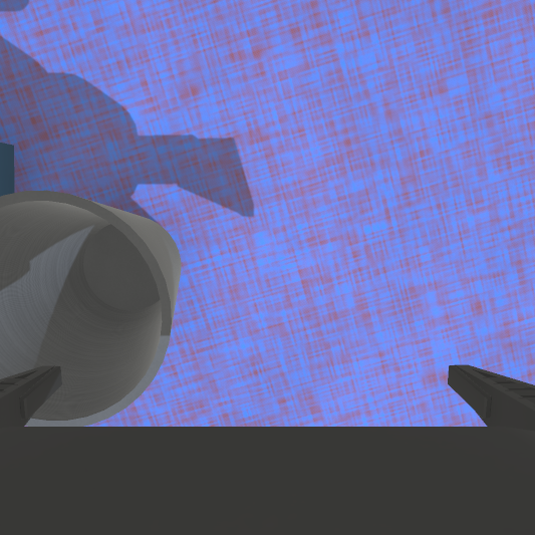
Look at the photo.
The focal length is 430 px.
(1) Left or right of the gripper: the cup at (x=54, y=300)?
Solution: Left
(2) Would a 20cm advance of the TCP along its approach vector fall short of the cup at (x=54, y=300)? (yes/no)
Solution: No
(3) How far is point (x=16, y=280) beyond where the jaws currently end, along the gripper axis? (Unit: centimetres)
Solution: Around 5.2cm
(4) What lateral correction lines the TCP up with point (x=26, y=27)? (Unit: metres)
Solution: Left: 0.110m
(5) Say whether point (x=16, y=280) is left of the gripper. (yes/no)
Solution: Yes
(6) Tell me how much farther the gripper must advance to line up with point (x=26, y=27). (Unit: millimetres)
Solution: Around 110mm
